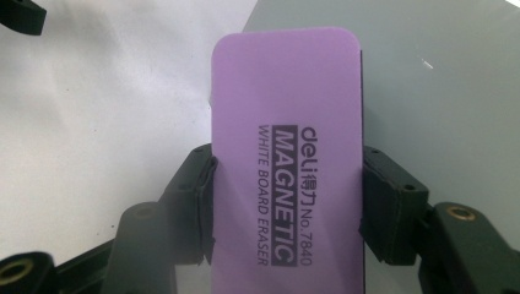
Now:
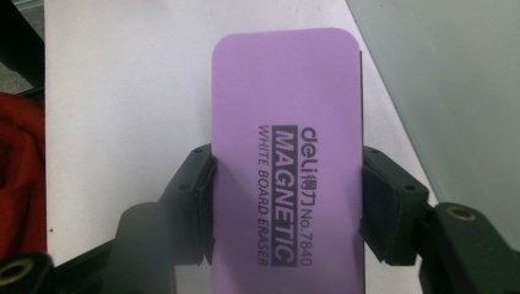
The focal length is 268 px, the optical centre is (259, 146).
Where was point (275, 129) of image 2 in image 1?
moved
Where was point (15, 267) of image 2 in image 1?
on the gripper
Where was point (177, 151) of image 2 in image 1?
hidden
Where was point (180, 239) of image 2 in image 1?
on the gripper
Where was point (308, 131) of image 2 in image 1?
moved
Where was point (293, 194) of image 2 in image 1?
moved
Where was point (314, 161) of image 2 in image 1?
moved
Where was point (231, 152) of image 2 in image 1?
moved
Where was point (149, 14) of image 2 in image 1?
[28, 133]
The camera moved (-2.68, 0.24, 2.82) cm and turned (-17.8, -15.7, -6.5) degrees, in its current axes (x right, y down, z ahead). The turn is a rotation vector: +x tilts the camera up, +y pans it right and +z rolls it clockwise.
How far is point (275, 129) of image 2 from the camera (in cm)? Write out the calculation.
Match in image 1: it moved, so can't triangulate
Estimated depth ≈ 7.9 cm
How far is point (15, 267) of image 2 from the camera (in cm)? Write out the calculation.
Match in image 1: it moves with the camera, so can't triangulate
Estimated depth ≈ 5.3 cm
